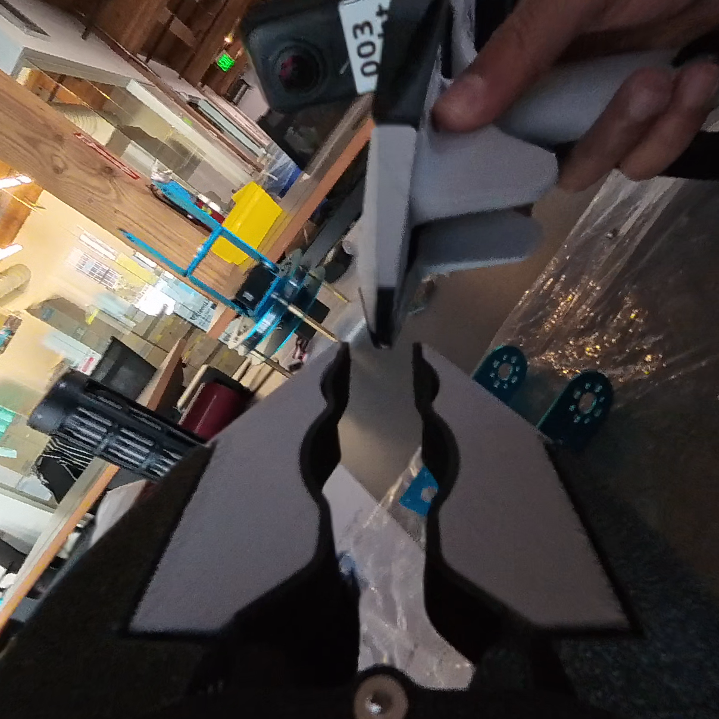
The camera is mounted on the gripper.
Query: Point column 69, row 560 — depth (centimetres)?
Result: approximately 179.8 centimetres
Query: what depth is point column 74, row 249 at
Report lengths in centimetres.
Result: approximately 439.1 centimetres
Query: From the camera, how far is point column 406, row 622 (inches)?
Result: approximately 7.9 inches
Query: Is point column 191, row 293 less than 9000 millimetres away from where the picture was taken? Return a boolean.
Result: true
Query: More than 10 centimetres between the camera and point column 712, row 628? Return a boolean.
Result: false
